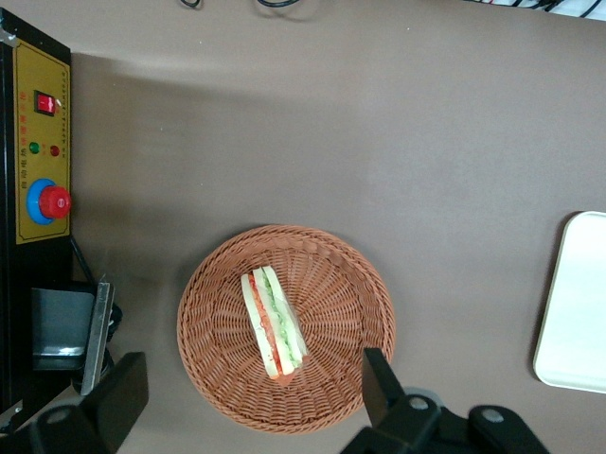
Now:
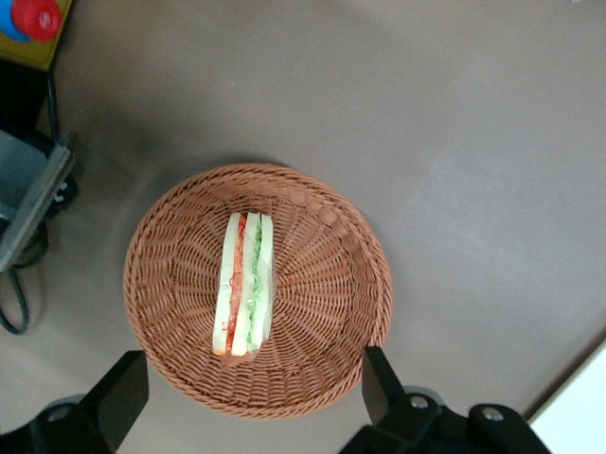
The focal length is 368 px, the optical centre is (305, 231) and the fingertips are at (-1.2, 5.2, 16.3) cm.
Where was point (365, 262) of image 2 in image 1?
[352, 267]
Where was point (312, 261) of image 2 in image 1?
[315, 284]
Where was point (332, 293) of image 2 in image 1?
[341, 302]
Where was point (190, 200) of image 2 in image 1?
[207, 280]
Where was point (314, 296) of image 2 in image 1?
[329, 310]
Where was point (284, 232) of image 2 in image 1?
[285, 272]
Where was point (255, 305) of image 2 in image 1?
[286, 332]
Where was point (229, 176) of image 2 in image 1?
[228, 250]
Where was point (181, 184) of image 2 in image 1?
[196, 271]
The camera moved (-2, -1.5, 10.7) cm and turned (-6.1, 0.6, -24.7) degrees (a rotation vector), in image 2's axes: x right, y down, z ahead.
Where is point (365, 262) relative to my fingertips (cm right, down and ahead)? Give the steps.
In image 1: (352, 267)
Lens distortion: small
With the camera's turn undone = (352, 267) rotated by (6.1, -0.6, 24.7) degrees = (337, 244)
Disparity in x = 337 - 365 = -28 px
Pixels from centre = 337 - 305 = 32 px
Depth = (focal length * move right - pixels from centre * move ahead) / disparity = (368 * (-2) - 32 * 10.7) / (-28) = (-736 - 342.4) / (-28) = -1078.4 / (-28) = 38.5 cm
Right of the camera = (x - centre x) * depth / focal length = (365 - 305) * 38.5 / 368 = 6.3 cm
Down from the camera = (y - centre y) * depth / focal length = (262 - 231) * 38.5 / 368 = 3.2 cm
From the fingertips = (right, down, depth) - fingertips = (6.3, 3.2, 38.5) - (-1.2, 5.2, 16.3) = (7.5, -2.0, 22.2) cm
Between the fingers? no
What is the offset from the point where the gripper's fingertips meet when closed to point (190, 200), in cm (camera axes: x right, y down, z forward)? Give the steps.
In image 1: (207, 280)
Lens distortion: small
With the camera's turn undone = (207, 280) rotated by (6.1, -0.6, 24.7) degrees = (200, 196)
Disparity in x = 200 - 190 = 10 px
Pixels from centre = 200 - 305 = -105 px
Depth = (focal length * move right - pixels from centre * move ahead) / disparity = (368 * (-2) - (-105) * 10.7) / 10 = (-736 - (-1123.5)) / 10 = 387.5 / 10 = 38.8 cm
Right of the camera = (x - centre x) * depth / focal length = (190 - 305) * 38.8 / 368 = -12.1 cm
Down from the camera = (y - centre y) * depth / focal length = (200 - 231) * 38.8 / 368 = -3.3 cm
From the fingertips = (right, down, depth) - fingertips = (-12.1, -3.3, 38.8) - (-1.2, 5.2, 16.3) = (-10.9, -8.5, 22.5) cm
Between the fingers? no
